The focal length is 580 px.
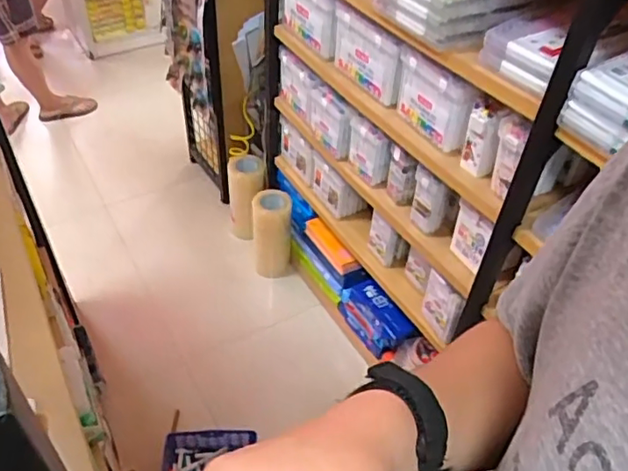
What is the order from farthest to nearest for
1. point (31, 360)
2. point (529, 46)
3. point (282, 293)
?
point (282, 293), point (529, 46), point (31, 360)

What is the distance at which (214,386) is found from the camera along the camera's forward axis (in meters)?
1.688

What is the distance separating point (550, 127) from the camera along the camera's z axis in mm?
899

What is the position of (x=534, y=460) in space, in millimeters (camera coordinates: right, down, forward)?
(102, 105, 279)

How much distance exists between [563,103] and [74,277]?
1.494 m

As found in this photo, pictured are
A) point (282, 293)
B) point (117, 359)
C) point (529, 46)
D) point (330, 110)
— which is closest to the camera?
point (529, 46)

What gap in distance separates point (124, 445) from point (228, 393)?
12.69 inches

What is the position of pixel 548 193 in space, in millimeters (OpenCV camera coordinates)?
(425, -77, 1091)

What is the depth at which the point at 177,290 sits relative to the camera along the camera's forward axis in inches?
74.62

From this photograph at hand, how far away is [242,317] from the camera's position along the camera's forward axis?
6.082 feet

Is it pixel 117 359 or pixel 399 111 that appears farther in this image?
pixel 117 359

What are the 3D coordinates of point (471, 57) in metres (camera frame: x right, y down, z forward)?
(0.271, -0.309, 1.030)

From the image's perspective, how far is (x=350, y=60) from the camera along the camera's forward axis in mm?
1400

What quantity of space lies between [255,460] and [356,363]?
1.553 m

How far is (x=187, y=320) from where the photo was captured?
1.825 metres

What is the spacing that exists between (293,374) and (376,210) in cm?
58.8

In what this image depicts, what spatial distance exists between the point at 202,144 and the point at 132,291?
719 millimetres

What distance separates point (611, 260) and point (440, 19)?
797 mm

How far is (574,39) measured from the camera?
78.7 centimetres

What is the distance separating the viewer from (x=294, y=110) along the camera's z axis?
1.692 metres

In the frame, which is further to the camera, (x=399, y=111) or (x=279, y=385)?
(x=279, y=385)

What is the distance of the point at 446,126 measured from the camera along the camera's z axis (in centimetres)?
116.4

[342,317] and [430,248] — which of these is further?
[342,317]
